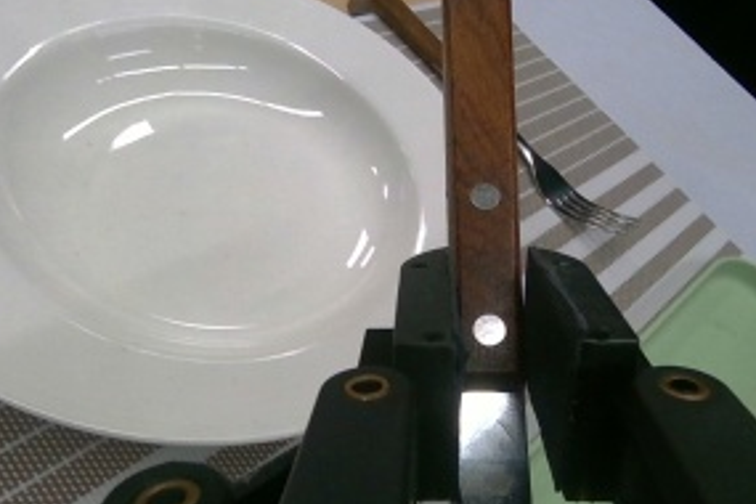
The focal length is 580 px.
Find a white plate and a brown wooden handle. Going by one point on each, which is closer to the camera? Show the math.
White plate: pixel (157, 165), depth ≈ 22.7 cm
Brown wooden handle: pixel (478, 70), depth ≈ 10.6 cm
Comparison: 10.6 < 22.7
Closer to the camera: brown wooden handle
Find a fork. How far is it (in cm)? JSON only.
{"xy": [380, 3], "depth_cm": 34.0}
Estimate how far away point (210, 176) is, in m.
0.23
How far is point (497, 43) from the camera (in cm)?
10.8
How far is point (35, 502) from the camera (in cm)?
16.6
